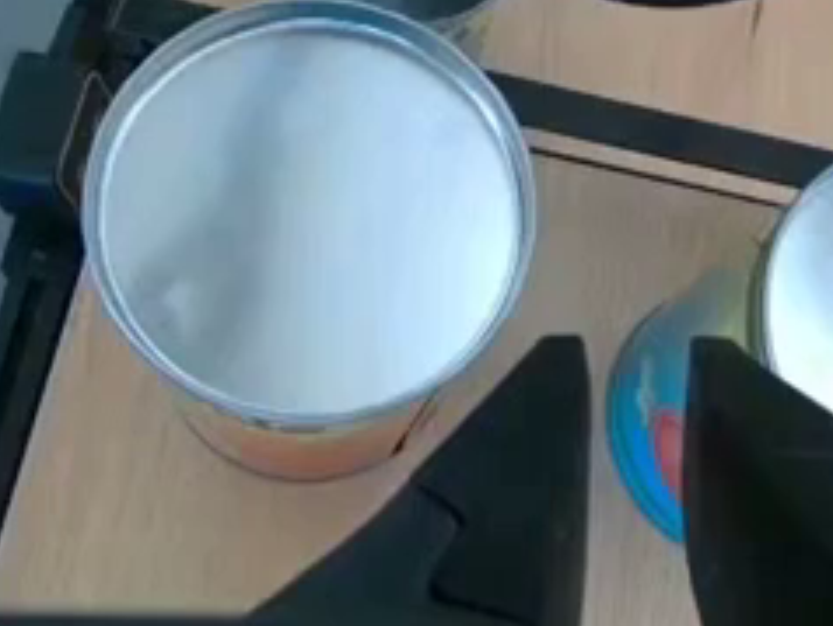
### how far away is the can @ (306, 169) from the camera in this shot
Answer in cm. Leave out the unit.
18.1

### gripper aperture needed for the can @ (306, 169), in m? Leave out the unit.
0.071

